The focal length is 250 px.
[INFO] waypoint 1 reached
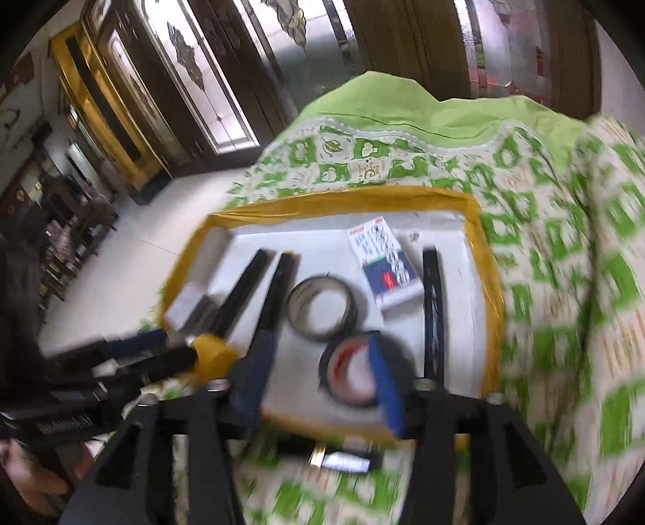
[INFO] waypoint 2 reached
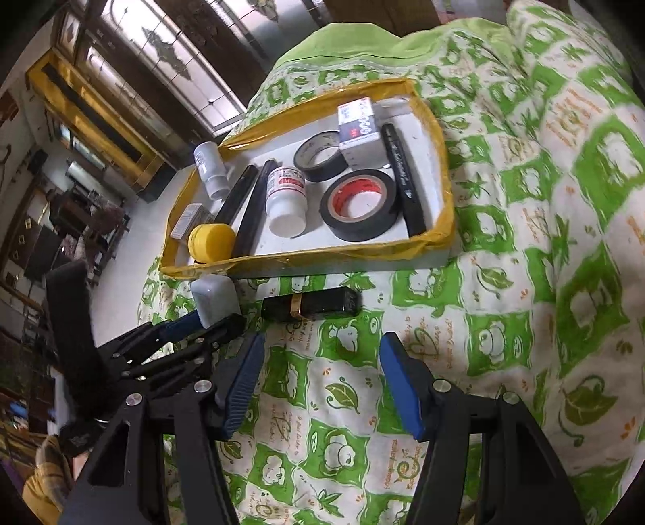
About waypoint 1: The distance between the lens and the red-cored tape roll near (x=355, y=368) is 17.5 cm.
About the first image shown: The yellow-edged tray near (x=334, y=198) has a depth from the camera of 22.6 cm.
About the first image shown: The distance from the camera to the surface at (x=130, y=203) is 249.9 cm.
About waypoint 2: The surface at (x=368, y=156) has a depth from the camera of 18.8 cm.
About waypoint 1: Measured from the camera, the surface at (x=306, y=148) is 29.9 cm away.
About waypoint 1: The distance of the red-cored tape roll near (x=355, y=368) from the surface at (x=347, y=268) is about 9.1 cm.
